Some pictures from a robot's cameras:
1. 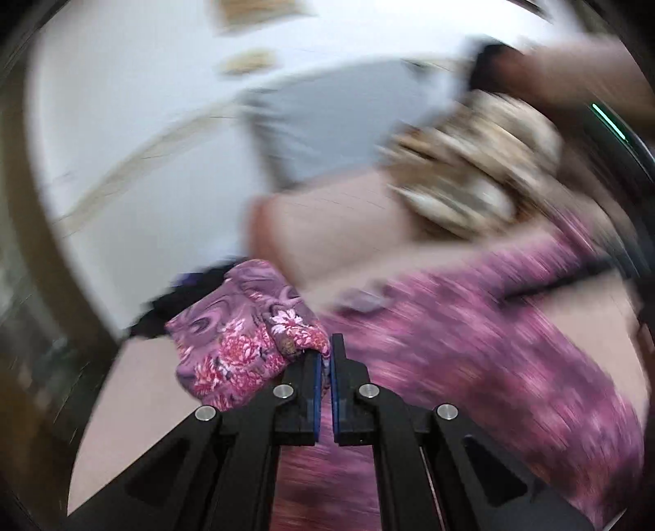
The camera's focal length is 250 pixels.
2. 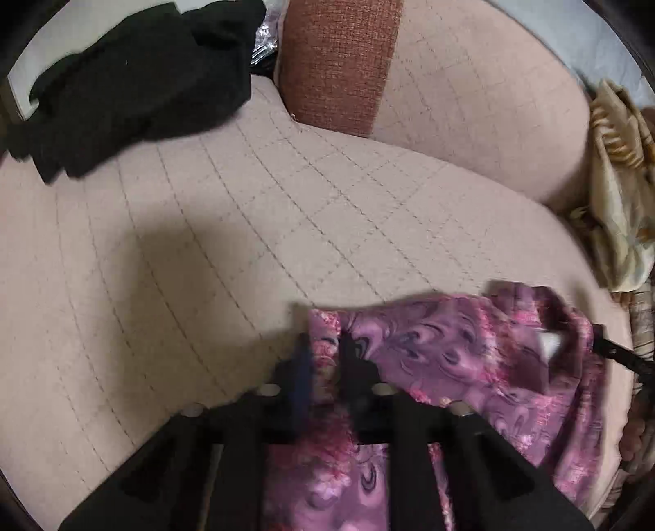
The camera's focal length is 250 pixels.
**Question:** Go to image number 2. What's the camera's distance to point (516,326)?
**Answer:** Approximately 135 mm.

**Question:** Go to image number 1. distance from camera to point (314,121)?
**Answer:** Approximately 615 mm.

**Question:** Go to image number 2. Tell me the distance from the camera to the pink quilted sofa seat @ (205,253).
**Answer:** Approximately 129 mm.

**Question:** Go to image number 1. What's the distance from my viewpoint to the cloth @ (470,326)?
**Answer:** Approximately 293 mm.

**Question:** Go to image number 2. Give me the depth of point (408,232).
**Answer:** Approximately 173 mm.

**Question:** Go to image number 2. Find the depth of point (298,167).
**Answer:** Approximately 173 mm.

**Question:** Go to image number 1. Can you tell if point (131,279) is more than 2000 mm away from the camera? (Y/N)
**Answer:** N.

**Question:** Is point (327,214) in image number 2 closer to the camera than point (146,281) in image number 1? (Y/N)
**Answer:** Y.

